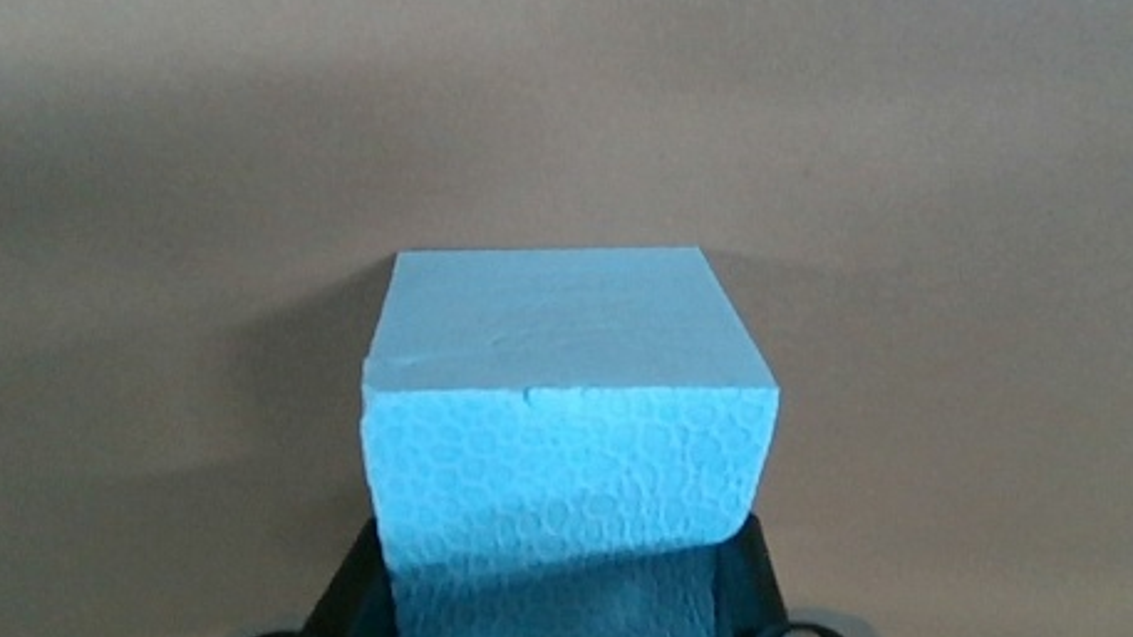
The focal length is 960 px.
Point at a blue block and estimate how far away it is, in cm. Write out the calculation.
Position in the image: (566, 425)
Edges: (373, 496), (755, 491)
Size in pixels = sqrt((755 - 373)**2 + (496 - 491)**2) = 382 px
Actual size ~ 5.4 cm
Depth = focal length * actual size / size in pixels = 960 * 5.4 / 382 = 13.6 cm
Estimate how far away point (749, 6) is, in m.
0.179
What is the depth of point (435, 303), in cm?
15.9
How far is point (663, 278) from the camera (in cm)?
17.2
